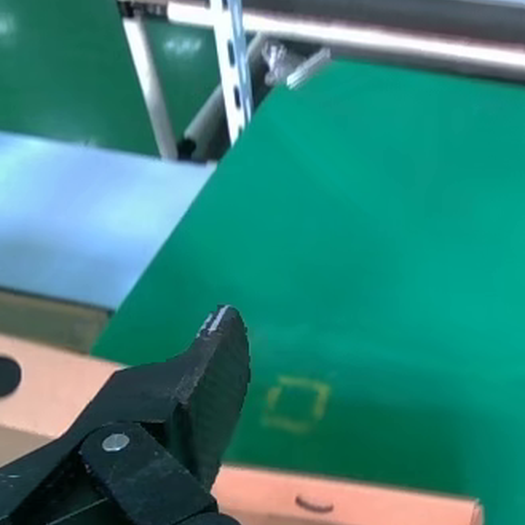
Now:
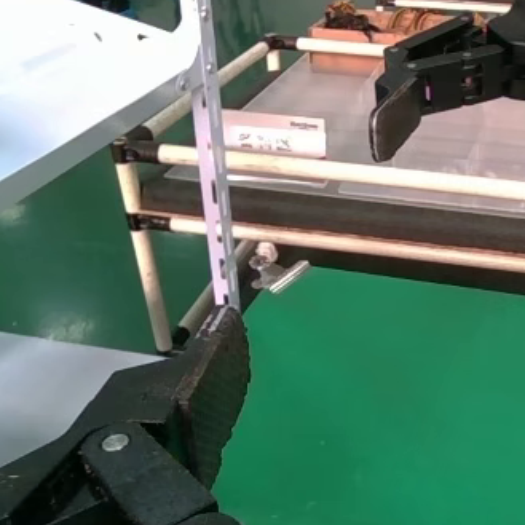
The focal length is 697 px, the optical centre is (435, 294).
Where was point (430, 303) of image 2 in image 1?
[472, 101]
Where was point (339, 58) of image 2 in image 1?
out of view
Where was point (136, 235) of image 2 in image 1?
[129, 25]
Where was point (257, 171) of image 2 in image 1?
out of view
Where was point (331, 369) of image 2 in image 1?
[360, 171]
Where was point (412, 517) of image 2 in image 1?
[459, 335]
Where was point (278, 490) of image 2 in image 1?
[306, 302]
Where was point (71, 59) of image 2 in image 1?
out of view
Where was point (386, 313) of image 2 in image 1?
[422, 111]
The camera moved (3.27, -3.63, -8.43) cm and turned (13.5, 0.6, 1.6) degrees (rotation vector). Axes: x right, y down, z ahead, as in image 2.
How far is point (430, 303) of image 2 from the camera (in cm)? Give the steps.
Match in image 1: (472, 101)
Lens distortion: small
With the camera's turn undone = (472, 101) rotated by (-13.5, -0.6, -1.6) degrees = (460, 269)
Disparity in y = 269 − 303 = -34 px
Pixels from centre = 269 − 294 = -25 px
Depth = (focal length × move down − pixels from centre × move ahead) / disparity = (697 × (-3.63) − (-25) × (-8.43)) / (-34) = (-2530.11 − 210.75) / (-34) = -2740.86 / (-34) = 80.6 cm
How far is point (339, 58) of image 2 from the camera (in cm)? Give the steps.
Match in image 1: out of view, so can't triangulate
Depth ≈ 159.2 cm
